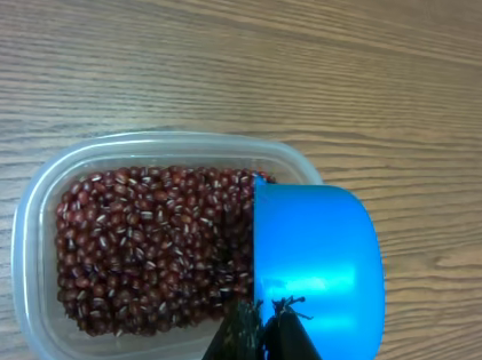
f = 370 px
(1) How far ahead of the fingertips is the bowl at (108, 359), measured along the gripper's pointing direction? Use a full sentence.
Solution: The forward offset of the bowl at (108, 359) from the gripper's fingertips along the tool axis is 0.051 metres.
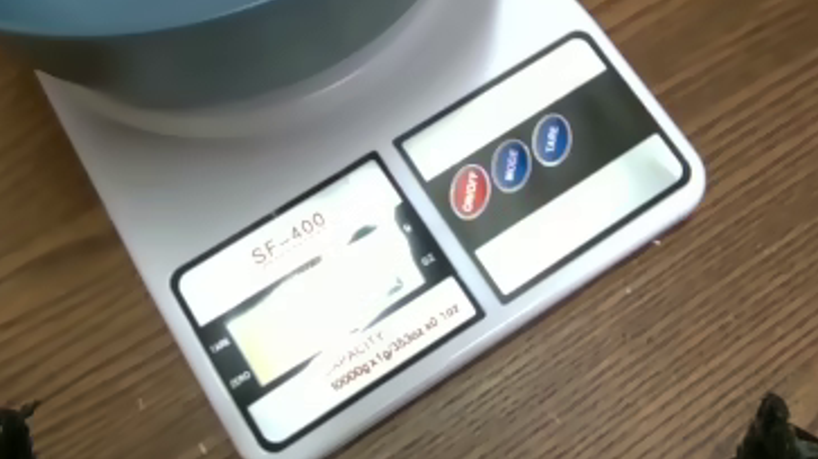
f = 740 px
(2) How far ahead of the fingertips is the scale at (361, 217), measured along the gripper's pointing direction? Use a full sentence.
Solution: The forward offset of the scale at (361, 217) from the gripper's fingertips along the tool axis is 0.110 metres.
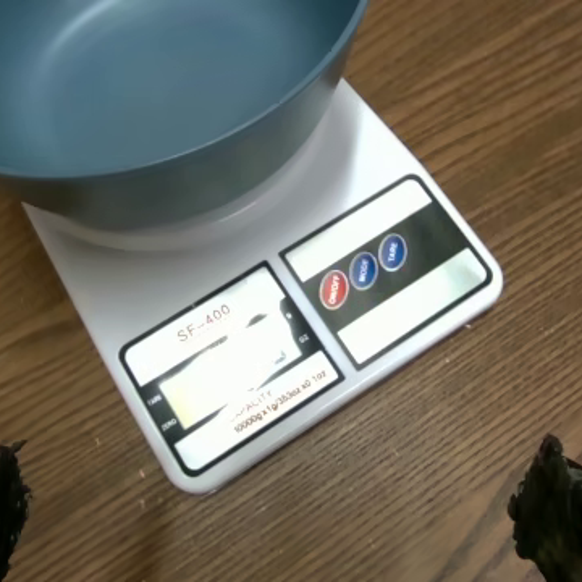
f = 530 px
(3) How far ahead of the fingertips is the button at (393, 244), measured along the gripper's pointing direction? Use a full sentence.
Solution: The forward offset of the button at (393, 244) from the gripper's fingertips along the tool axis is 0.128 metres.
